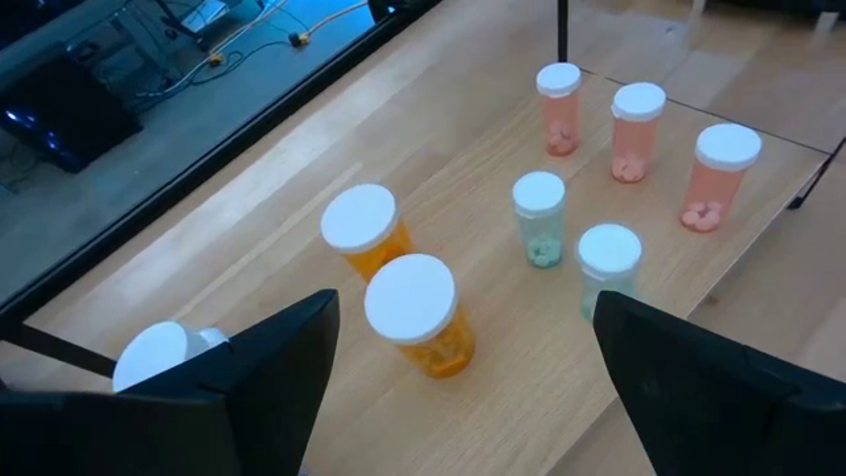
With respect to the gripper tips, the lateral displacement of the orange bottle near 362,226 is 4.5 cm to the left.
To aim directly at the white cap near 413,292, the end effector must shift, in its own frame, down.
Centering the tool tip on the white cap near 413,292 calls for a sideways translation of 1.7 cm to the left.
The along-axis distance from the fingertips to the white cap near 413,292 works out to 8.3 cm.
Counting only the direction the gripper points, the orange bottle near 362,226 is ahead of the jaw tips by 12.6 cm.
